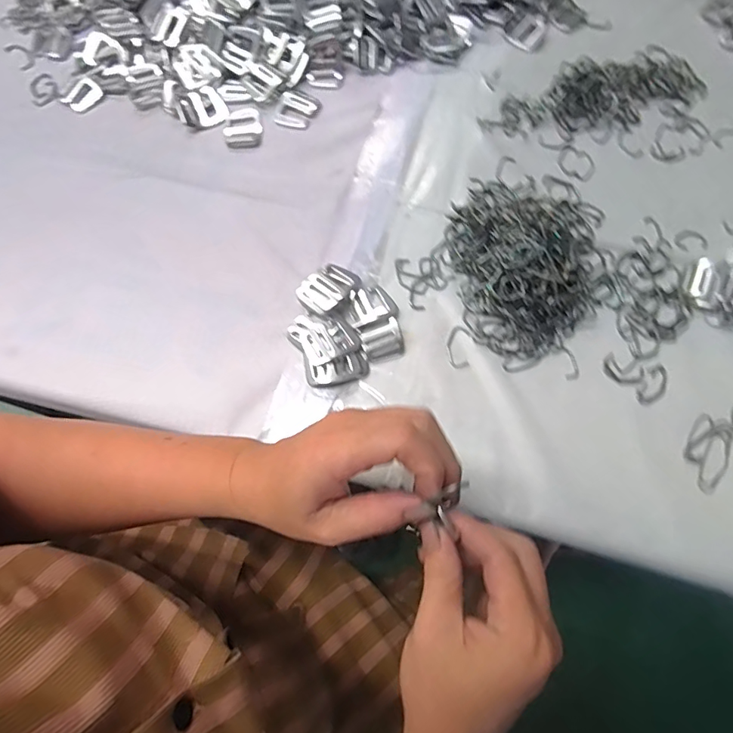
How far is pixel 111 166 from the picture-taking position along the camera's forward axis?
1.582 feet

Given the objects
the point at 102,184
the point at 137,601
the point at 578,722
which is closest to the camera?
the point at 137,601

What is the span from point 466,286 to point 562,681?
1.194 m

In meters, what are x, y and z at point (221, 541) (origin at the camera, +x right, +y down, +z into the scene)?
(-0.123, 0.148, 0.410)

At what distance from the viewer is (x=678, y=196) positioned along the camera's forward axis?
0.456 metres

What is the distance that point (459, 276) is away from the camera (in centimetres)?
43.4

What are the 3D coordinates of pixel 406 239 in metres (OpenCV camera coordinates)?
(0.038, -0.118, 0.451)

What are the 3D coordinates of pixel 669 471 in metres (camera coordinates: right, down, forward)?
(0.237, 0.082, 0.379)

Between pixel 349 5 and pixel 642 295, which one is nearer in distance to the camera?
pixel 642 295

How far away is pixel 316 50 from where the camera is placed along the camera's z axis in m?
0.503

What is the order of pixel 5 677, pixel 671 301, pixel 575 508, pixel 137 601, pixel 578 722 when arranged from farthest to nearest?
1. pixel 578 722
2. pixel 671 301
3. pixel 575 508
4. pixel 137 601
5. pixel 5 677

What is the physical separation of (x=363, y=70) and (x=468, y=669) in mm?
540

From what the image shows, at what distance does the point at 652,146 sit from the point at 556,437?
312mm

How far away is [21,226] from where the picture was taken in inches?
18.74

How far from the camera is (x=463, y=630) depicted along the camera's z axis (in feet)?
0.744

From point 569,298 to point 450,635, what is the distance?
295mm

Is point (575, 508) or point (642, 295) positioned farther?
point (642, 295)

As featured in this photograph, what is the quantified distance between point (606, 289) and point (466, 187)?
0.522 ft

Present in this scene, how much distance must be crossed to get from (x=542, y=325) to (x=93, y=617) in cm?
36.8

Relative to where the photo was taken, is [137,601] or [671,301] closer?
[137,601]

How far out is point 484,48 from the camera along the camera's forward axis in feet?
1.712

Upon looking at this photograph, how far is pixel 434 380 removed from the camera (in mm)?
409

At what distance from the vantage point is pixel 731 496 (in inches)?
14.64
